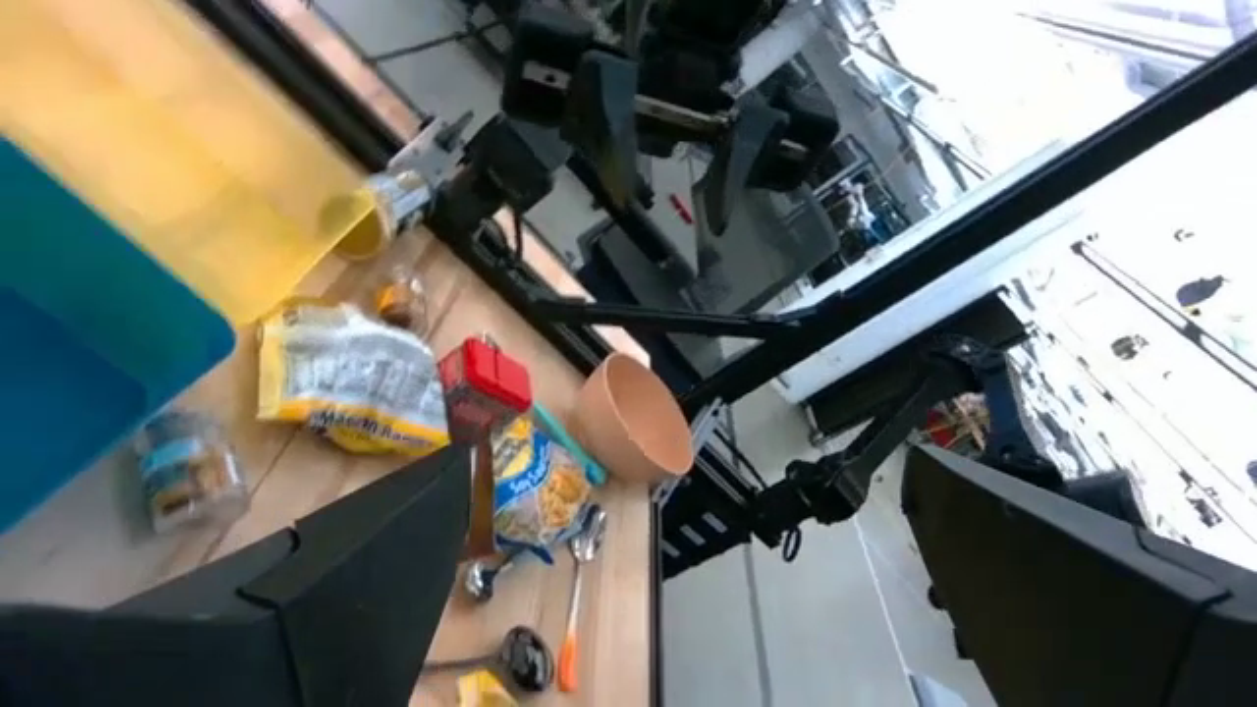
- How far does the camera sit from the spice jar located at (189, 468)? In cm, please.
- approx. 30.7 cm
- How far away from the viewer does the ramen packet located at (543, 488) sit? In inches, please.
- approx. 20.2 in
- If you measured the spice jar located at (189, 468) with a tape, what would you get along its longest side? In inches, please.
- approx. 2.3 in
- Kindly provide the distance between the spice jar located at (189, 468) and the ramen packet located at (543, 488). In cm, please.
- approx. 25.7 cm
